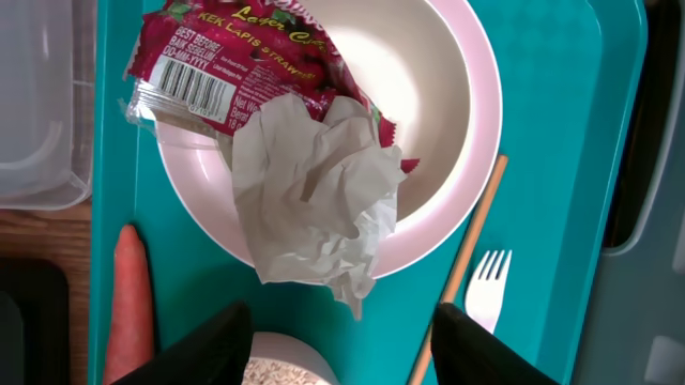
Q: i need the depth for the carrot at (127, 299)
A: The distance between the lens and the carrot at (127, 299) is 7.6 inches.
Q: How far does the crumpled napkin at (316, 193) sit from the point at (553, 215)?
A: distance from the point at (553, 215) to the crumpled napkin at (316, 193) is roughly 6.9 inches
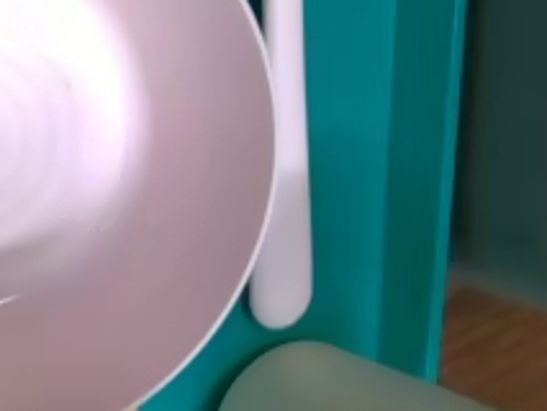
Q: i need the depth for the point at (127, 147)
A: The distance between the lens and the point at (127, 147) is 8.4 inches.
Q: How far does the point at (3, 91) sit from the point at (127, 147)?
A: distance from the point at (127, 147) to the point at (3, 91) is roughly 1.4 inches
